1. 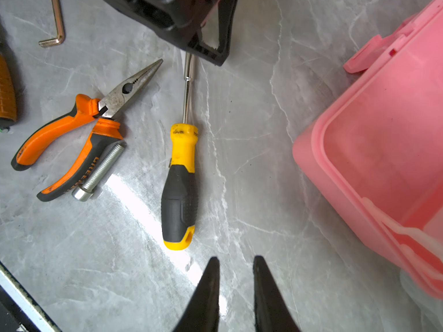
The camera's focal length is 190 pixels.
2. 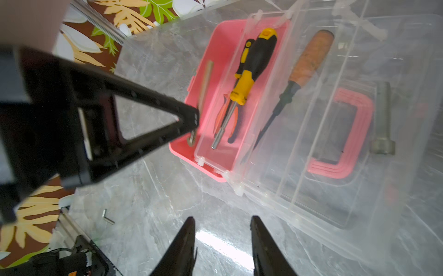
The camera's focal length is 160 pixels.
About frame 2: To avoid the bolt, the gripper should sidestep left.
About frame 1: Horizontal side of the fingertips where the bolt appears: left
